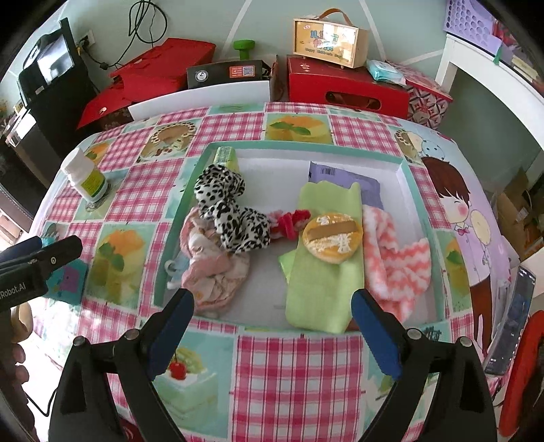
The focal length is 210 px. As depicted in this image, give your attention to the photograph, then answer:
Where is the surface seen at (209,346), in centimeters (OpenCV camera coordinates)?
(-5.9, 10.9, 17.3)

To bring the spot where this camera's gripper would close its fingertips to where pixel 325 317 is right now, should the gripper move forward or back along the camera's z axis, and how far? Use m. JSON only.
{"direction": "forward", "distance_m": 0.026}

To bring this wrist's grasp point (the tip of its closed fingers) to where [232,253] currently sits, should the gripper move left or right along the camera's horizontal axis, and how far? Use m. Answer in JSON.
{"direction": "left", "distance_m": 0.036}

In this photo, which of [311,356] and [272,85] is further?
[272,85]

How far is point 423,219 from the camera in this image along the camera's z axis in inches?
7.92

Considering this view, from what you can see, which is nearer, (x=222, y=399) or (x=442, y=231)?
(x=222, y=399)

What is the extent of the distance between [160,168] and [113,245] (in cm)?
14.4

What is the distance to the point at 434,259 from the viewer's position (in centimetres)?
17.4

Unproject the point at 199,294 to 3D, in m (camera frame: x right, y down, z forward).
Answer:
(-0.061, 0.052, 0.167)

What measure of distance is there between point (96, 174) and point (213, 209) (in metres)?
0.28

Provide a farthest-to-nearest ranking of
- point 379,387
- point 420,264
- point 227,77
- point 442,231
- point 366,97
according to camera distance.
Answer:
point 366,97 > point 227,77 > point 442,231 > point 420,264 > point 379,387

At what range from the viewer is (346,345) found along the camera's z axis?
0.17 m

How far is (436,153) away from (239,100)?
17.14 inches

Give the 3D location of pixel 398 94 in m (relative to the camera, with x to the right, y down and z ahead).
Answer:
(0.329, -0.359, 0.370)

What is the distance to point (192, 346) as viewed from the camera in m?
0.17

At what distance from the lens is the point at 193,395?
0.15 meters

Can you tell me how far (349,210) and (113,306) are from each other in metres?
0.30

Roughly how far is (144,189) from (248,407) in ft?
1.04

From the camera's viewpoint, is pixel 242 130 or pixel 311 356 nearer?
pixel 311 356

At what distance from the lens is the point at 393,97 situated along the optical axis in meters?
0.38

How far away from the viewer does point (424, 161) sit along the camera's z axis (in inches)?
11.02

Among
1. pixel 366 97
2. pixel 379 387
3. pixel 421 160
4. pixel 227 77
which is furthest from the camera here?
pixel 366 97

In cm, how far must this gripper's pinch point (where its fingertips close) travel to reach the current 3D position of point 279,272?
7.5

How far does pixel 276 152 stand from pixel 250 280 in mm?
176

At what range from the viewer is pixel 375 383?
14.4 centimetres

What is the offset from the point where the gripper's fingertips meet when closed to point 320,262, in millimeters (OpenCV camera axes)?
(42, -11, 47)

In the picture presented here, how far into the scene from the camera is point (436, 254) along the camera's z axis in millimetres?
173
